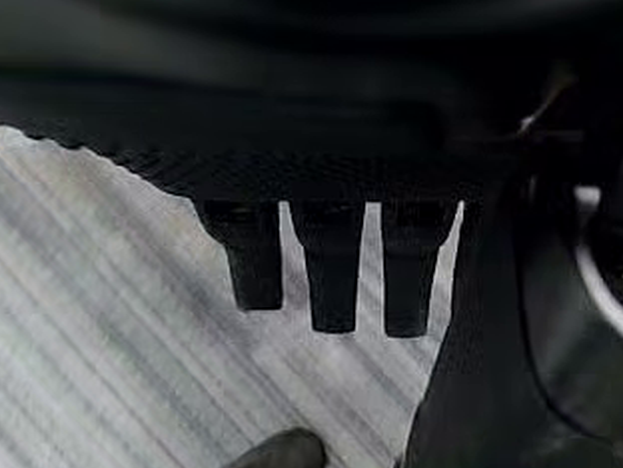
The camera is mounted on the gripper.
Q: Please report the distance between the lens and the spot at (176,243). A rough figure will do.
A: 589 millimetres
Q: Estimate depth: the spot at (486,229). A rough figure will do.
A: 63 millimetres
Q: Estimate depth: the spot at (122,203). A rough figure will do.
A: 599 millimetres
Q: Give the depth of the spot at (392,321) relative to the camera. A rough figure will do.
A: 189 millimetres
Q: Along the viewing direction, how far away is the spot at (430,409)? A rough figure will do.
A: 72 millimetres
Q: How far is it from the spot at (42,127) over to the spot at (176,243)? A rough figure will do.
A: 531 millimetres
Q: Does the camera see the spot at (20,197) at a greater distance than the spot at (42,127)? Return a boolean.
A: true
